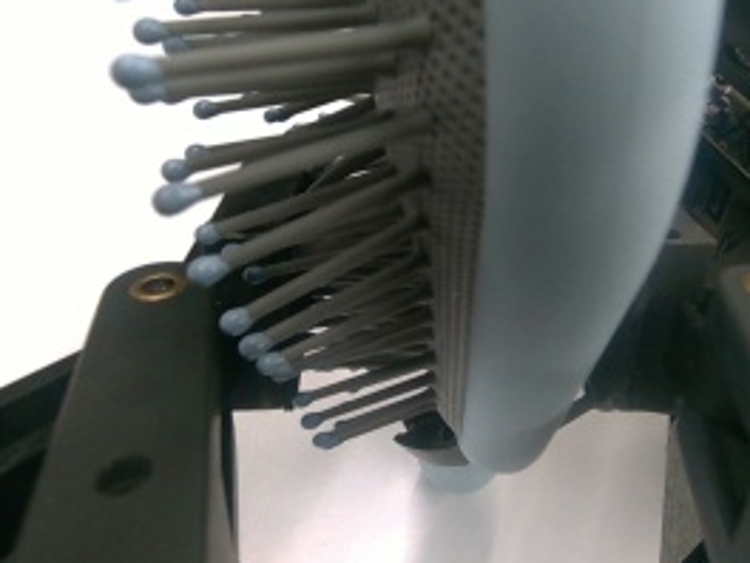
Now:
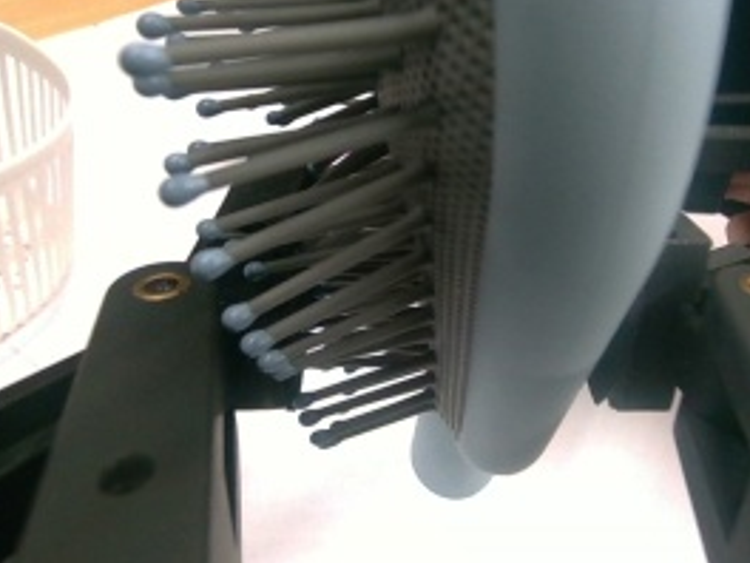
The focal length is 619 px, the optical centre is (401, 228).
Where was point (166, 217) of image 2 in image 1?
out of view
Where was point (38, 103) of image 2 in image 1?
out of view
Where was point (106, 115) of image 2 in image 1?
out of view
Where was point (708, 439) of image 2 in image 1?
on the gripper
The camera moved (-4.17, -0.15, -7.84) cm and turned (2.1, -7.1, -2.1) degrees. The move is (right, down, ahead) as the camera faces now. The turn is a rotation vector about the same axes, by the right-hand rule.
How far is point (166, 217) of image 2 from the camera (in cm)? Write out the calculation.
Same point in image 1: out of view, so can't triangulate
Depth ~ 33.1 cm
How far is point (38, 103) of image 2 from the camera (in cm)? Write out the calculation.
Same point in image 1: out of view, so can't triangulate
Depth ~ 26.2 cm
